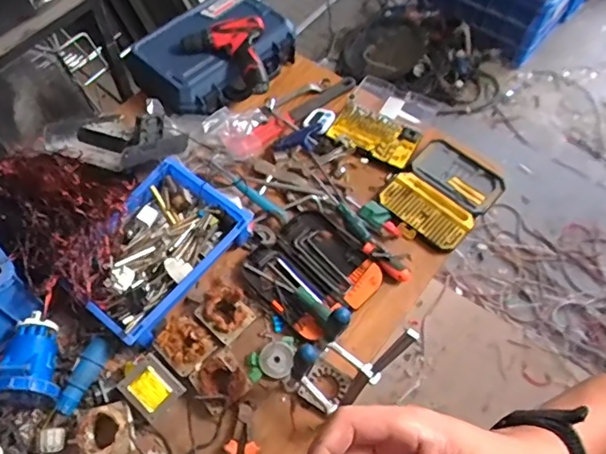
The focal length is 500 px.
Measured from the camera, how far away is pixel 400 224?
3.459 feet

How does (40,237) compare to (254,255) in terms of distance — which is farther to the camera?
(254,255)

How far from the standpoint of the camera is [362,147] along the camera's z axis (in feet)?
3.835

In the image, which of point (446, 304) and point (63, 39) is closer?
point (63, 39)

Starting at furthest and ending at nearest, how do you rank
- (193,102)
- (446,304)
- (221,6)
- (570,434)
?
(446,304) > (221,6) > (193,102) > (570,434)

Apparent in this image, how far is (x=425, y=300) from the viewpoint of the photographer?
181.6 centimetres

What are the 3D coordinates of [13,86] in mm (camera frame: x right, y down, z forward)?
(-783, -381, 1313)

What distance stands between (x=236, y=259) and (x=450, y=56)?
2.141 meters

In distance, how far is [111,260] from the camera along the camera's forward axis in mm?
874

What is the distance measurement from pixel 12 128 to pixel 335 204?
0.987 m

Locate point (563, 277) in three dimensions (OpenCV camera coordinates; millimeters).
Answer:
(1008, 195, 2015)

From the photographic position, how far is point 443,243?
1.058m

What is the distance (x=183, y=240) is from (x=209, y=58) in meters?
0.458

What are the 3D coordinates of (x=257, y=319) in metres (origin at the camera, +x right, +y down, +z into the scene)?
(-0.085, 0.172, 0.930)

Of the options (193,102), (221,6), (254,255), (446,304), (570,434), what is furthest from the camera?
(446,304)

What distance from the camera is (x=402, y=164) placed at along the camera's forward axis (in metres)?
1.144

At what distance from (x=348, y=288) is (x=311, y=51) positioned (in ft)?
5.956

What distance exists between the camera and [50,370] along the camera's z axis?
0.806m

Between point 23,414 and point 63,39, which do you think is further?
point 63,39

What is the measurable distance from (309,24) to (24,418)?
2.072m

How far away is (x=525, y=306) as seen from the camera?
74.46 inches

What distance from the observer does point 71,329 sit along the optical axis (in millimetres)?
898

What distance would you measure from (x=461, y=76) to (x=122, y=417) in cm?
249.1
